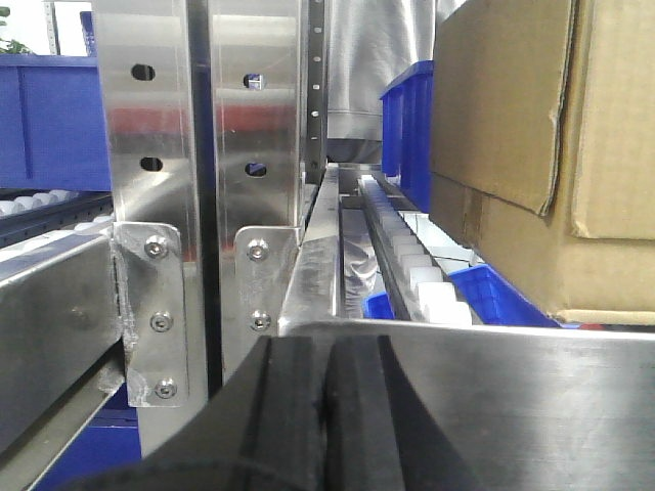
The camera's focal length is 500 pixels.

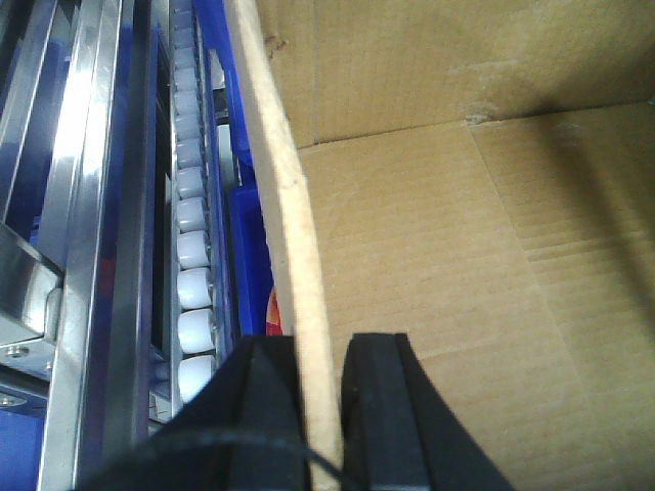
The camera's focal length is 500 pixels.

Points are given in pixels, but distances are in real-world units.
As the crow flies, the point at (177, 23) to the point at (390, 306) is 45 cm.
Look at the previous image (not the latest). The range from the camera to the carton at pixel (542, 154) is 26 cm.
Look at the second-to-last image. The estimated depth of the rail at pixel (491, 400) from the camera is 17 cm.
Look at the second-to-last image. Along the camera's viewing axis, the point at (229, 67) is 26 cm out.
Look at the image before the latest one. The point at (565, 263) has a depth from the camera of 24 cm.
